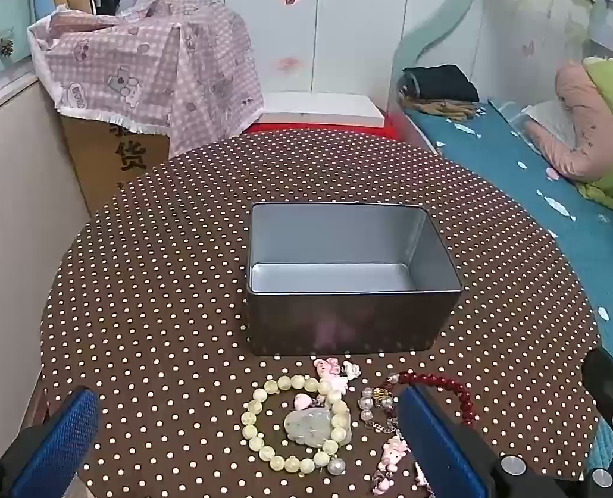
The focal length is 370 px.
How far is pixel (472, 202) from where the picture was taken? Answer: 44.4 cm or so.
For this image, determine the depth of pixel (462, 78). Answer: 143.5 cm or so.
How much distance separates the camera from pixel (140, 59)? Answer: About 81.2 cm from the camera.
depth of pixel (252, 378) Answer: That's 24.6 cm.
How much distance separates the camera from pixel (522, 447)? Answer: It's about 21.3 cm away.
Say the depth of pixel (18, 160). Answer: Pixel (18, 160) sits about 73.7 cm away.
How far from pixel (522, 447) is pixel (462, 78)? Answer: They're about 162.3 cm apart.
